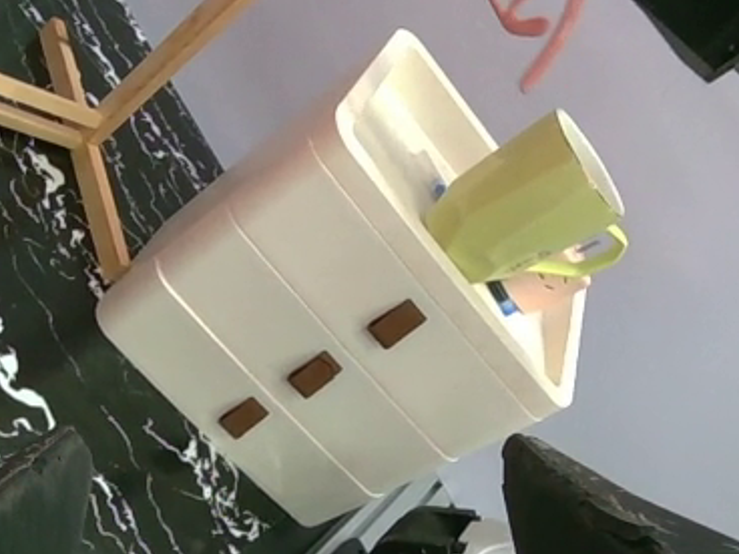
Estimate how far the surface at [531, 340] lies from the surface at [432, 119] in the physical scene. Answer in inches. distance from the surface at [432, 119] to the surface at [531, 340] is roughly 8 in
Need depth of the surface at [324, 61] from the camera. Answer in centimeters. In camera coordinates, the surface at [324, 61] has a depth of 87 cm.
